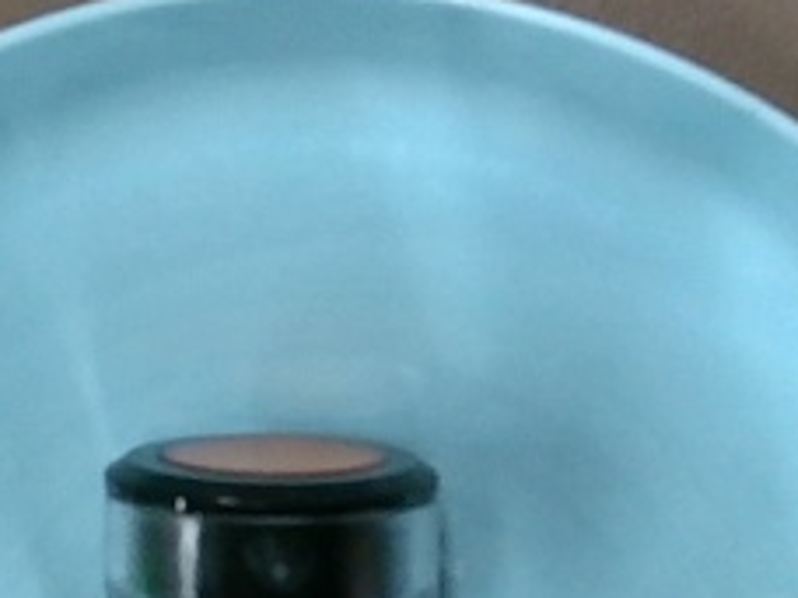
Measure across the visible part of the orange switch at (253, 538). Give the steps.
Real size: about 3.4 cm
Opposite edges: (106, 538), (442, 538)
Size in the image = 442 - 106 = 336 px
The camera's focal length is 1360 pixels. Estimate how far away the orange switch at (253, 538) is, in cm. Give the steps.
Depth = focal length * real size / size in the image = 1360 * 3.4 / 336 = 13.8 cm
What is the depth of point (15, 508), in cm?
16.3
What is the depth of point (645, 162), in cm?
14.9
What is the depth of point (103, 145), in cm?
15.4
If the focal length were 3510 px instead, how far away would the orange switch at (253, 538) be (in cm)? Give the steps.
Depth = focal length * real size / size in the image = 3510 * 3.4 / 336 = 35.5 cm
